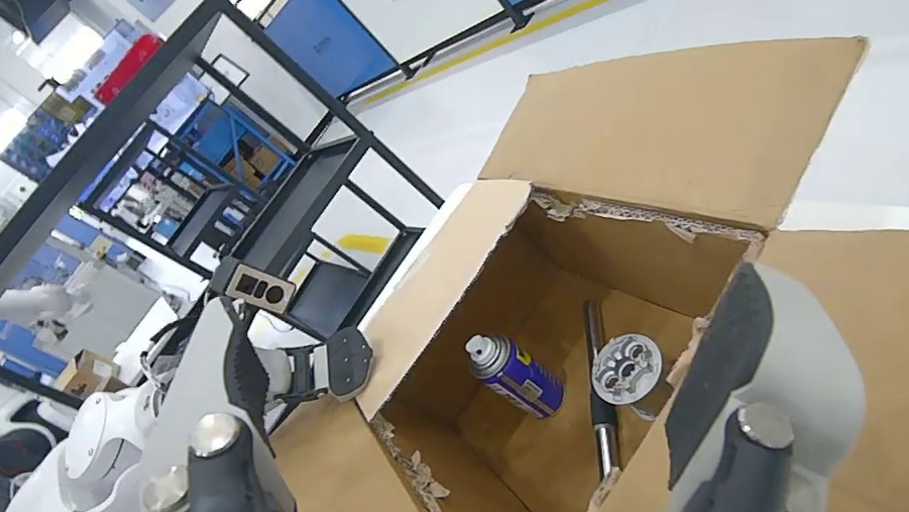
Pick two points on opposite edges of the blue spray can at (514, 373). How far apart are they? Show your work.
Physical size ≈ 4.2 cm
Endpoints: (498, 394), (529, 355)
Size in the image = √((529 − 498)² + (394 − 355)²) = 50 px
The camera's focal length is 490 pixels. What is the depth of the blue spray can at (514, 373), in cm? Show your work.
Distance from the camera = focal length × physical size / size in the image = 490 × 4.2 / 50 = 41.2 cm
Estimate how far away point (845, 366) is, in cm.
7.8
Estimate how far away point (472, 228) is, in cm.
43.4
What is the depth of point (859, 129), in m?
1.131
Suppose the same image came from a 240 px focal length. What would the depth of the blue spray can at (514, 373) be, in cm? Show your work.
Distance from the camera = focal length × physical size / size in the image = 240 × 4.2 / 50 = 20.2 cm
